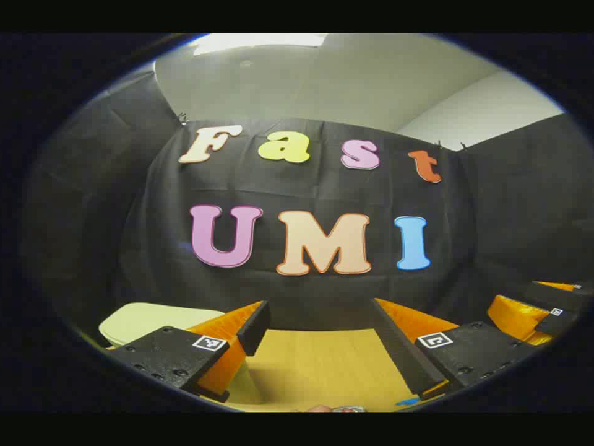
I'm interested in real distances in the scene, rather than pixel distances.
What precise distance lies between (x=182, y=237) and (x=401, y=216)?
0.897m

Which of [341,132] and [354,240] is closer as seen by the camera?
[354,240]

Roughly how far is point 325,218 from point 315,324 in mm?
471

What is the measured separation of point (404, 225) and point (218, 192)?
74.8 cm

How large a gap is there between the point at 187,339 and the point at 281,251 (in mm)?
620

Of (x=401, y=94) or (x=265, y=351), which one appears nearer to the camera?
(x=265, y=351)

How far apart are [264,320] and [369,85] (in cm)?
215.7

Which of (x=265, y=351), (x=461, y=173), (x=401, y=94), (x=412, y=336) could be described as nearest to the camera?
(x=412, y=336)

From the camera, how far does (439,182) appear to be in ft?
2.275

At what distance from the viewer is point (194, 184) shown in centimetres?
75.2

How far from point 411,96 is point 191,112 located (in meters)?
2.012

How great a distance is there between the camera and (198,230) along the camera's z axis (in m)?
0.717

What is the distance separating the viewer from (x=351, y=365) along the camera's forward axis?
456 mm

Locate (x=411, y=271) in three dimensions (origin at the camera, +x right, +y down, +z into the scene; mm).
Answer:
(430, 209, 629)

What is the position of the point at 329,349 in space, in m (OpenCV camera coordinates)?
(0.106, 0.537, 0.583)

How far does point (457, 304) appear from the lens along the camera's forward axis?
492mm

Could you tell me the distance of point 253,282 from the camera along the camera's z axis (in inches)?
27.15

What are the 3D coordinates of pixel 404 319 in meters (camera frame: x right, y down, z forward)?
(0.064, 0.068, 0.093)

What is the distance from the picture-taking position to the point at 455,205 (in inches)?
25.78

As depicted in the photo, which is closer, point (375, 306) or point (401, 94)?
point (375, 306)

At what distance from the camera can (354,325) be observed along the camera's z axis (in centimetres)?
65.0

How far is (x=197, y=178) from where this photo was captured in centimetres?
75.9

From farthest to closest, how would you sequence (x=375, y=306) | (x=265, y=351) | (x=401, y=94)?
(x=401, y=94) > (x=265, y=351) > (x=375, y=306)
